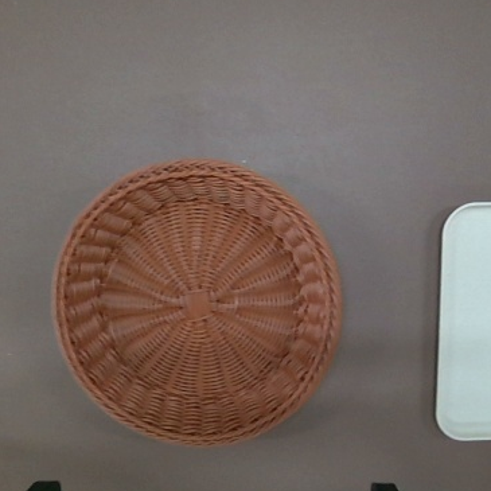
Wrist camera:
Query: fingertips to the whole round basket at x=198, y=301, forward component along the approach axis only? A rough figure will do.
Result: approx. 408 millimetres
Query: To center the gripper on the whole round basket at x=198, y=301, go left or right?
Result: left
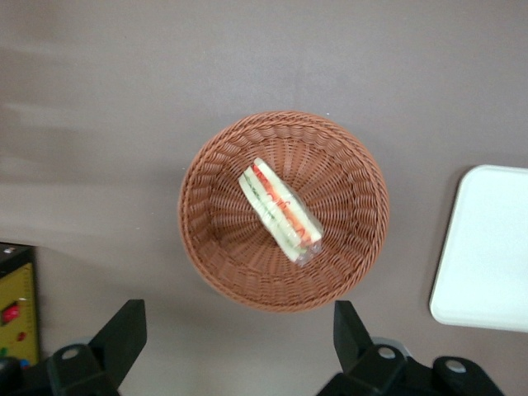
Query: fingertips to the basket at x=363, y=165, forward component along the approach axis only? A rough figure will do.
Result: approx. 274 millimetres
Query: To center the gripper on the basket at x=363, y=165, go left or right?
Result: right
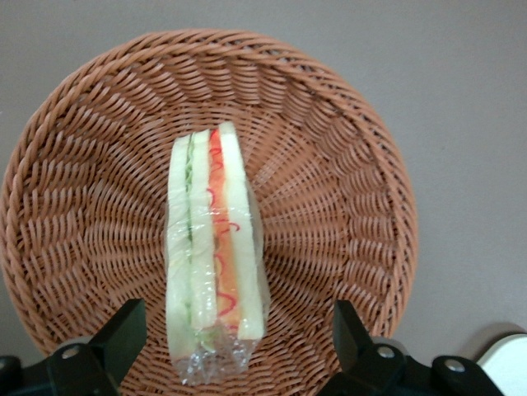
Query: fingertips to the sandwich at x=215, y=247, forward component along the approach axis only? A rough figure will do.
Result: approx. 14 millimetres
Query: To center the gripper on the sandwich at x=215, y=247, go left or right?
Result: left
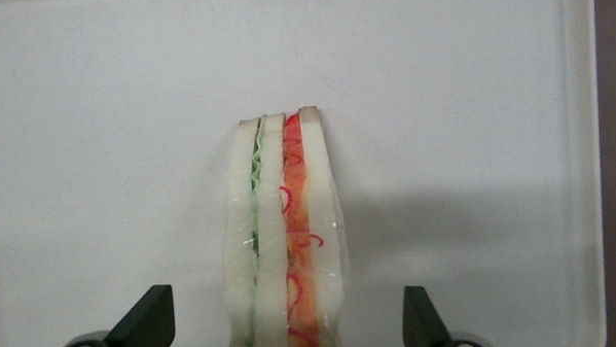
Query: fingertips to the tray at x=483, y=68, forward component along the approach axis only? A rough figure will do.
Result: approx. 84 millimetres
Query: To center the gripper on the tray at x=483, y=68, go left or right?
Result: right
